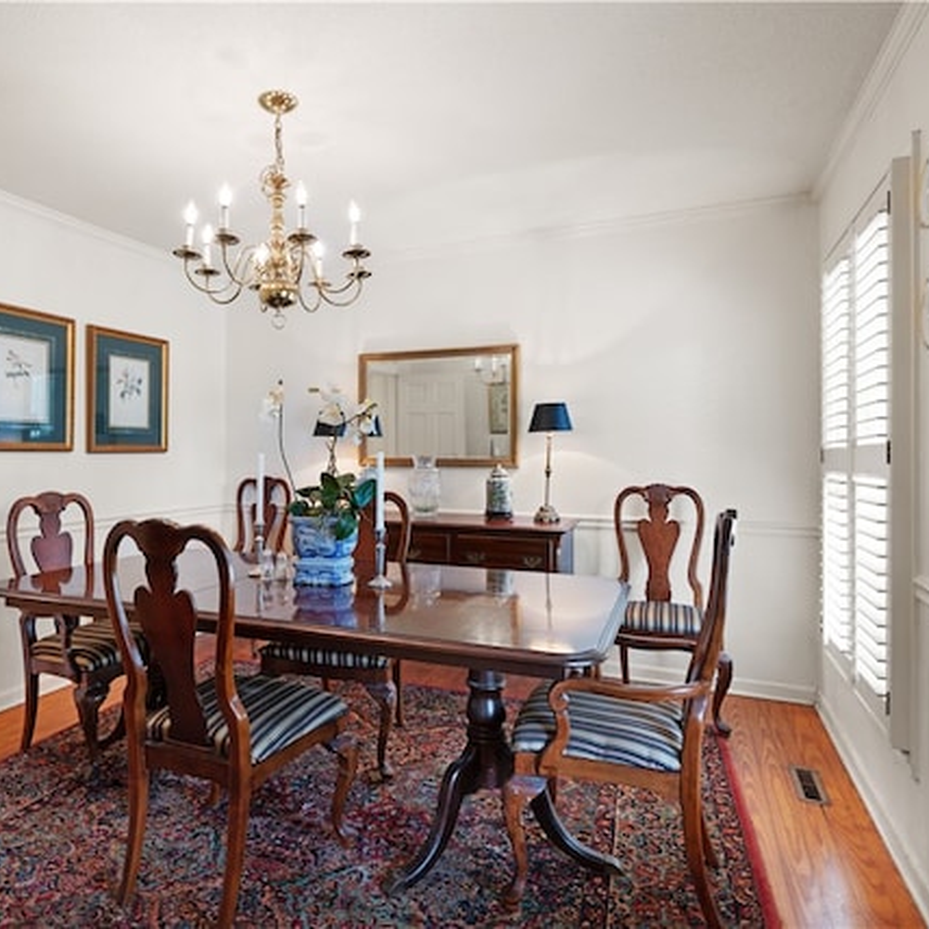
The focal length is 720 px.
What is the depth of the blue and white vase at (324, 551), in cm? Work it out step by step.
Opposite edges: (320, 517), (320, 587)
True size ≈ 23.7 cm
Size in pixels = 587 - 517 = 70 px
Depth = focal length × true size / size in pixels = 720 × 23.7 / 70 = 243.8 cm
